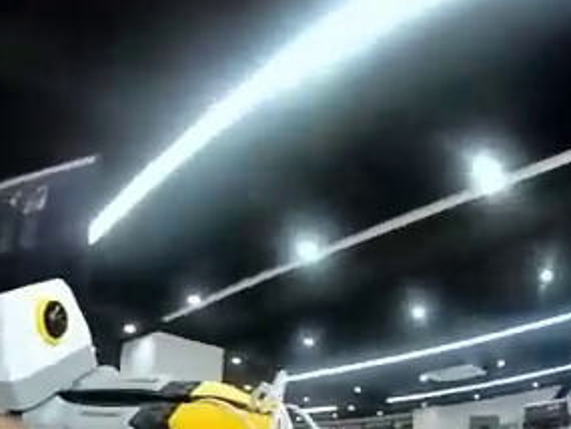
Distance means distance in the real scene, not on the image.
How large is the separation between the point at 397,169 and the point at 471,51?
1.034m

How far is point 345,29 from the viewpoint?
1.642 metres

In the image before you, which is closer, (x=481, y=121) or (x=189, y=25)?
(x=189, y=25)

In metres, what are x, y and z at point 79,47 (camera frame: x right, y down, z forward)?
(-1.150, -1.014, 2.099)

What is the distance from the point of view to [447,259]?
360.0cm

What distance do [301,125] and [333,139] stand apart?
232 millimetres

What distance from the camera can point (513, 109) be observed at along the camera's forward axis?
7.559ft

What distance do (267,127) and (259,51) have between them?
1.954 ft

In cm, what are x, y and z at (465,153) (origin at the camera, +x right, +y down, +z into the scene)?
(120.0, -45.0, 266.0)

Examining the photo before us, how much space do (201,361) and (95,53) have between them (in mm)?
3825

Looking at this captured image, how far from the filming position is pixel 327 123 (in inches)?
103.02

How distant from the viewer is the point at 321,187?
3.065 m

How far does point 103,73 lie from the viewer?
7.410 ft

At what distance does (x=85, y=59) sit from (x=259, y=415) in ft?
8.236

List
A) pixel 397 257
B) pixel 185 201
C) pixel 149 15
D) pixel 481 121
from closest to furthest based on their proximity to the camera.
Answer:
pixel 149 15, pixel 481 121, pixel 185 201, pixel 397 257

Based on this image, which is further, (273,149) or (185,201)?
(185,201)

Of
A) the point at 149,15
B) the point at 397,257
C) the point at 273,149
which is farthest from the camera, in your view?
the point at 397,257

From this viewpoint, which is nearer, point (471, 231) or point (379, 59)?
point (379, 59)

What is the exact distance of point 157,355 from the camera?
14.749 ft

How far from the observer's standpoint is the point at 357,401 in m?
4.990

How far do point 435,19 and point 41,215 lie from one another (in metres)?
1.994

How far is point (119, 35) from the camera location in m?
2.066

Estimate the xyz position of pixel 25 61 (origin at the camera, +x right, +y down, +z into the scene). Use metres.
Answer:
(-1.544, -1.016, 2.114)
